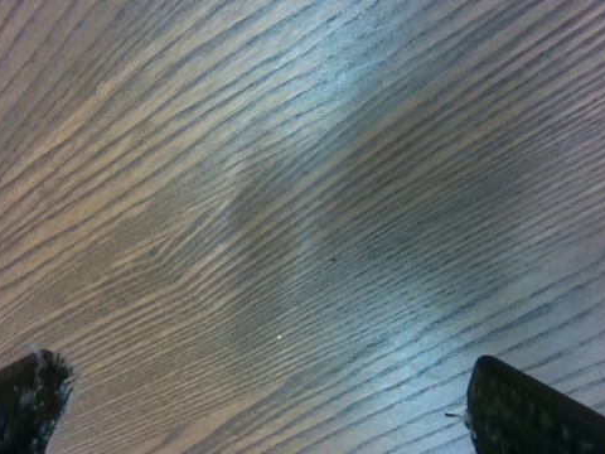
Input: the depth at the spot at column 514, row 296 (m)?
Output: 0.175 meters.
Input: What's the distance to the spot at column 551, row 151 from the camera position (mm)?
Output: 158 millimeters.
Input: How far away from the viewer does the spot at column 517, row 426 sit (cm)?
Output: 8.1 centimeters.
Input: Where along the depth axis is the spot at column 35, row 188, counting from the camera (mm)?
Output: 198 millimeters.
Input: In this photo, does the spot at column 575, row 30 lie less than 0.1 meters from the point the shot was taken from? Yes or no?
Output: No.
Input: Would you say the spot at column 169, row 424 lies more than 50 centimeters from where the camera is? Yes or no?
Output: No.
